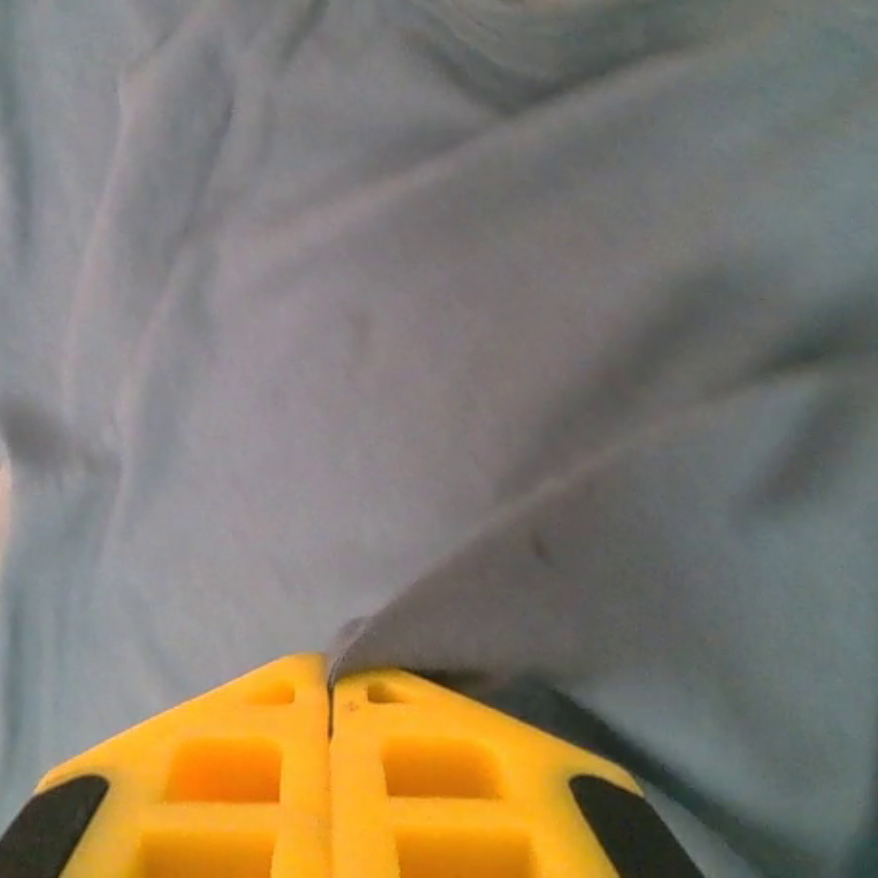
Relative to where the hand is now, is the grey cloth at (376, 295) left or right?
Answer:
right
